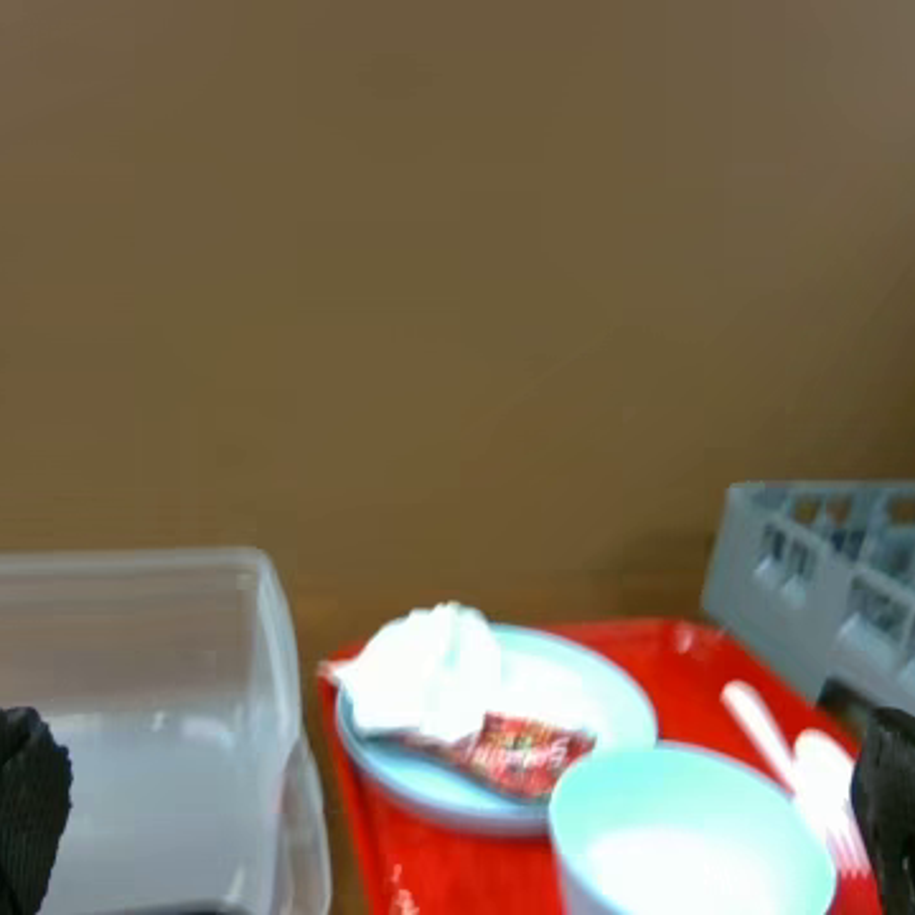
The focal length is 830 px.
To get my fingers lined up with the red serving tray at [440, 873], which way and how far do I move sideways, in millimeters? Reply in plain English.

9 millimetres to the left, more or less.

If I'm looking through this camera, how far away is the white plastic fork at [812, 766], in millimeters? Reply in plain English.

Close to 468 millimetres.

Estimate how much forward motion is left before the fingertips draw even with the small red snack wrapper. Answer in millimeters. Reply in plain English.

Close to 258 millimetres.

